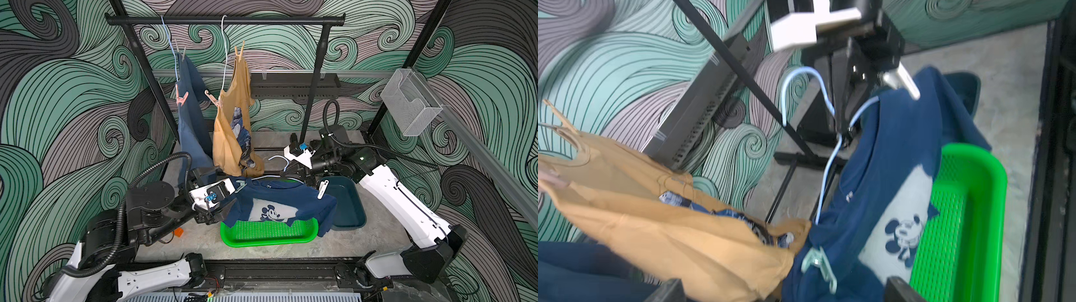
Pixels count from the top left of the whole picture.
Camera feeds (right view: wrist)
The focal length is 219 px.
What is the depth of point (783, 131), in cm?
90.8
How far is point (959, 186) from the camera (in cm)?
43.4
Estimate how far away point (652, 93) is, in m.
0.610
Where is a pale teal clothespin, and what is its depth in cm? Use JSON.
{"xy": [826, 271], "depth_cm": 26.3}
